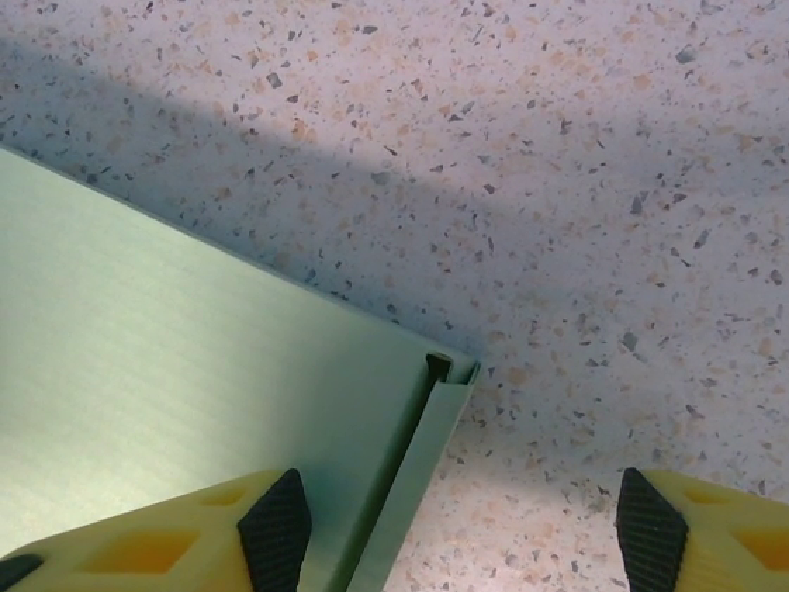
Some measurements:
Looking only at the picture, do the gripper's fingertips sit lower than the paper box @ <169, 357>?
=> yes
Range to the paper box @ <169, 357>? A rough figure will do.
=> about 10 centimetres
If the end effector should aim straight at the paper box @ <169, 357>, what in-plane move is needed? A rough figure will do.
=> left by 5 centimetres, up by 2 centimetres
